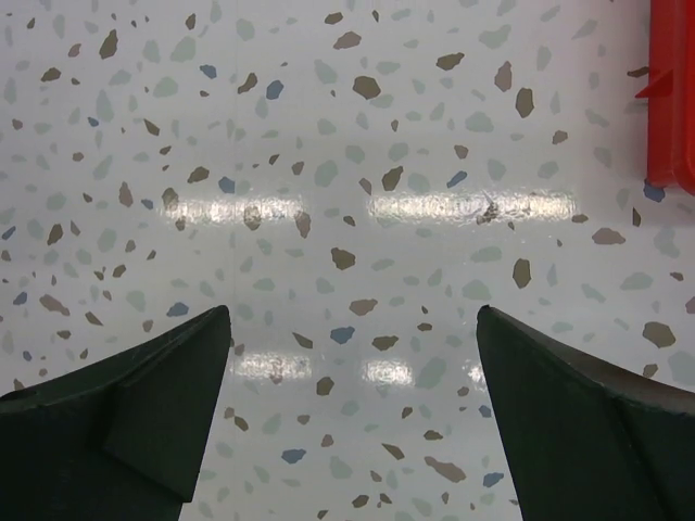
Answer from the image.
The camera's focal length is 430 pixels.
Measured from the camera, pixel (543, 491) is 9.8 centimetres away.
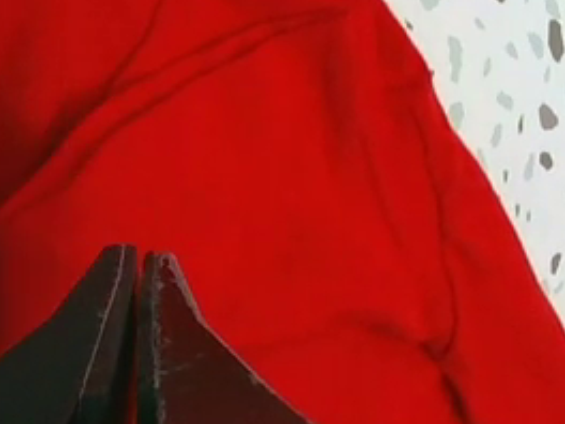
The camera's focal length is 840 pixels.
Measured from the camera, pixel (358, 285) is 28.0 centimetres away.
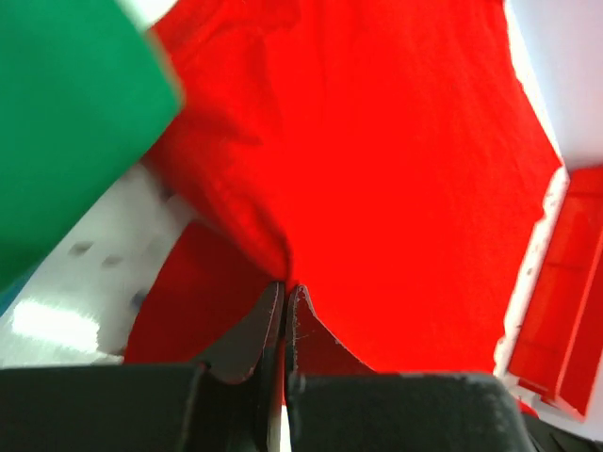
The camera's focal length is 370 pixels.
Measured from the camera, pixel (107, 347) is 20.0 centimetres away.
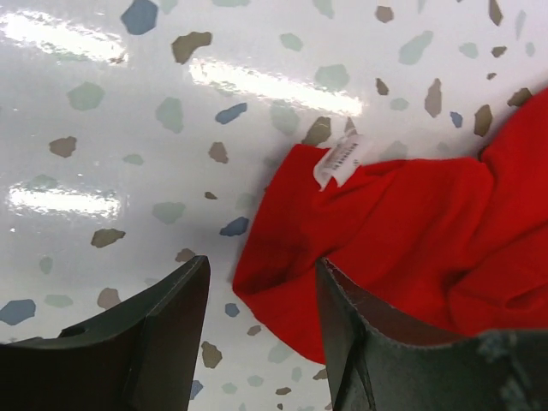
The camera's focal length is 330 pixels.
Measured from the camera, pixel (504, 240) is 15.7 centimetres away.
